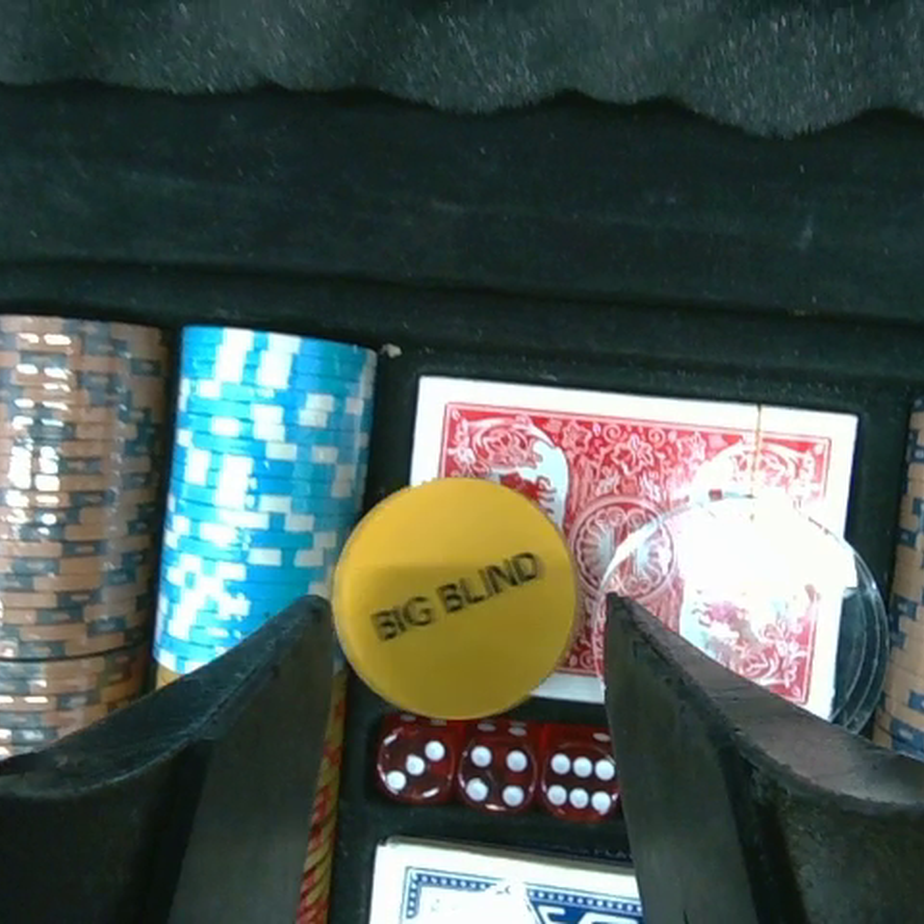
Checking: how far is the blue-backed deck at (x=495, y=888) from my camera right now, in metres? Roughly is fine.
Maybe 0.18 metres.

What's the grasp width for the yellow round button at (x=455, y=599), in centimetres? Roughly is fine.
Somewhere near 4 centimetres.

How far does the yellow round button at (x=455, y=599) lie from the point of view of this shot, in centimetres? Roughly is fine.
Close to 14 centimetres.

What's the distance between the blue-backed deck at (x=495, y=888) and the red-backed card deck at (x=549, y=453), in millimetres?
Close to 93 millimetres.

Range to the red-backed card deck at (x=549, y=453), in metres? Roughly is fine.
That's 0.17 metres.

